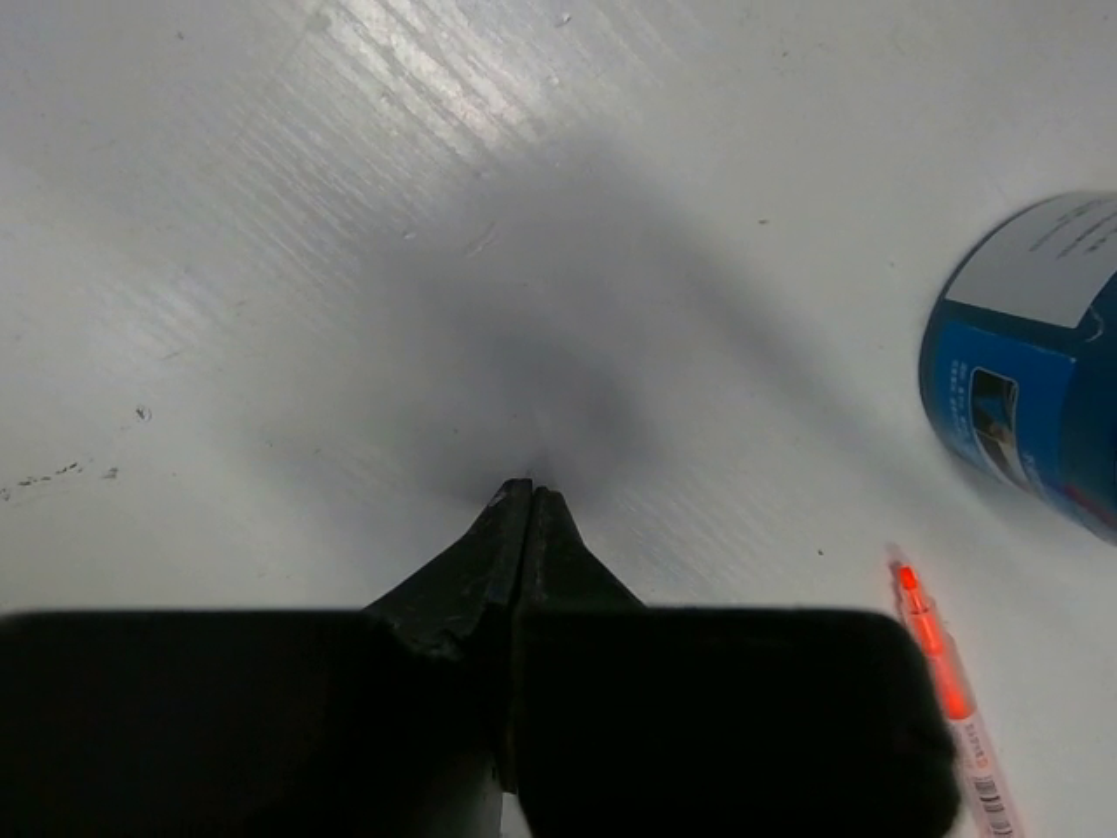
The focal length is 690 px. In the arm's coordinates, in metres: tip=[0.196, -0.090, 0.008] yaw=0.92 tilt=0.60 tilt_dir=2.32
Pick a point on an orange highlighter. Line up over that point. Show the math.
Orange highlighter: at (983, 781)
Spot straight below the gripper: (530, 498)
Error right in the image ~ 0.124 m
Error up in the image ~ -0.087 m
Image right, in the arm's axes = (cos(yaw), sin(yaw)) = (cos(0.92), sin(0.92)) = (0.606, 0.796)
Image up, in the arm's axes = (-sin(yaw), cos(yaw)) = (-0.796, 0.606)
Move = error right * image right + error up * image up = 0.124 * (0.606, 0.796) + (-0.087) * (-0.796, 0.606) = (0.144, 0.046) m
Goal = tip + move = (0.196, -0.090) + (0.144, 0.046) = (0.340, -0.044) m
Distance to move = sqrt(0.144**2 + 0.046**2) = 0.151 m
Lined up already (within 0.02 m)? 0.151 >= 0.02, so no
